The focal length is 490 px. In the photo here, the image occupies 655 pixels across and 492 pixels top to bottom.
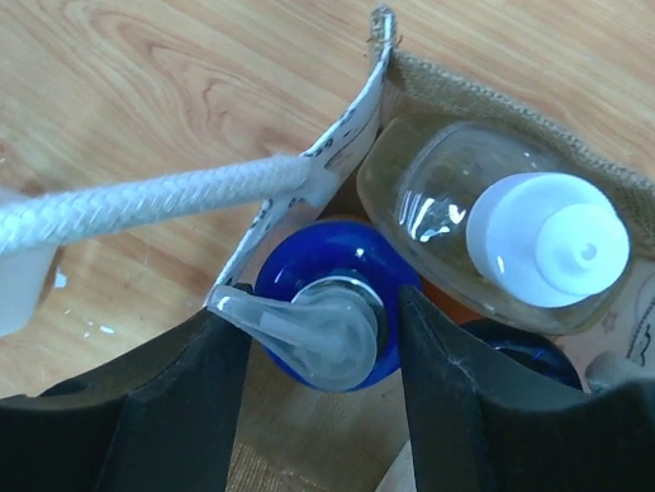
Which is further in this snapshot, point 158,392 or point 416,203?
point 416,203

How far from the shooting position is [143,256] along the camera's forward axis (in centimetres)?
29.9

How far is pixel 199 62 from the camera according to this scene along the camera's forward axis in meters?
0.283

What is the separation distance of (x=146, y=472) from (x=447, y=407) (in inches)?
1.80

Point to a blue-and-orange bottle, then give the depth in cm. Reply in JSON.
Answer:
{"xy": [304, 266], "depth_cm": 15.2}

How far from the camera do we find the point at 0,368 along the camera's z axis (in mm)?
314

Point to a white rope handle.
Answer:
[134, 203]

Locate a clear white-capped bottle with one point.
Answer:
(545, 242)

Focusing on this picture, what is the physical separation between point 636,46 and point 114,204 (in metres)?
0.292

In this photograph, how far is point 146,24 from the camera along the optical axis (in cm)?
28.2

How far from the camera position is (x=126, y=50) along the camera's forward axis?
0.284 meters

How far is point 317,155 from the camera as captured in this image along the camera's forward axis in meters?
0.135

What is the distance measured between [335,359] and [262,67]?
0.211 m

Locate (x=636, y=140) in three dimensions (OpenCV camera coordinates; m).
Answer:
(0.177, -0.061, 0.272)

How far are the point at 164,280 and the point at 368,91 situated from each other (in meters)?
0.210

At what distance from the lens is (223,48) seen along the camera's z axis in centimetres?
28.1

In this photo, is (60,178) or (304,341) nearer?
(304,341)

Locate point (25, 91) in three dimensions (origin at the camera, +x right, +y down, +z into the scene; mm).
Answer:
(-178, -91, 291)

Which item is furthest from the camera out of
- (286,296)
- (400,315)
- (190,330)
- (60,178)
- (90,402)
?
(60,178)

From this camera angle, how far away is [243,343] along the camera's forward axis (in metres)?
0.137
